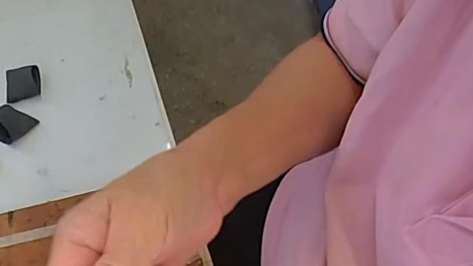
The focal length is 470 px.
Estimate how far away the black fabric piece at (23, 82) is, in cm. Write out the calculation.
Edges: (23, 66), (23, 99)
Real span ~ 3.6 cm
Span in pixels = 99 - 66 = 33 px
Depth = focal length * real span / span in pixels = 470 * 3.6 / 33 = 51.3 cm
